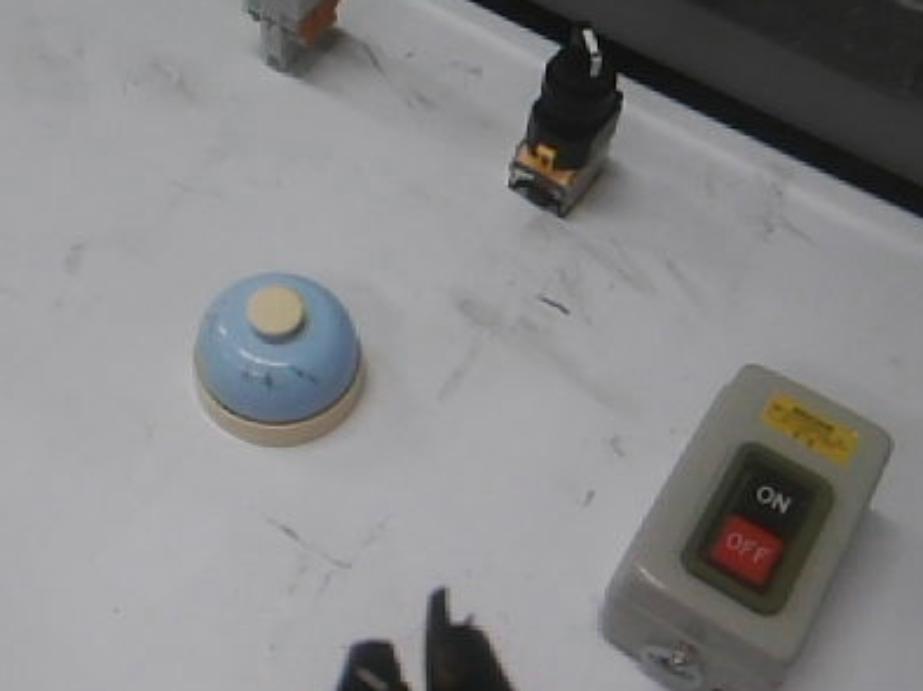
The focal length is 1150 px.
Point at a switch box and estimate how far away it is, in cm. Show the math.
Pixel: (718, 589)
Endpoints: (670, 687), (817, 393)
Apparent size = sqrt((817 - 670)**2 + (687 - 393)**2) = 329 px
True size ~ 10.8 cm
Distance from the camera = focal length * true size / apparent size = 1150 * 10.8 / 329 = 37.8 cm
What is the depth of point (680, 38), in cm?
50.6
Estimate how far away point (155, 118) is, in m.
0.50
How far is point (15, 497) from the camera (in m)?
0.40
